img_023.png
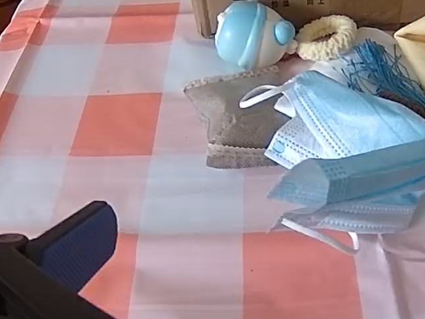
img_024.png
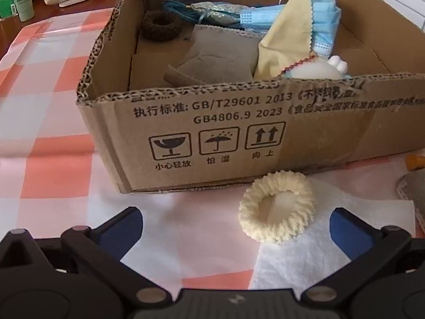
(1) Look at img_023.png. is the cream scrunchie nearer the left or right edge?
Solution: right
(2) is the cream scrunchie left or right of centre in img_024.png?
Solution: right
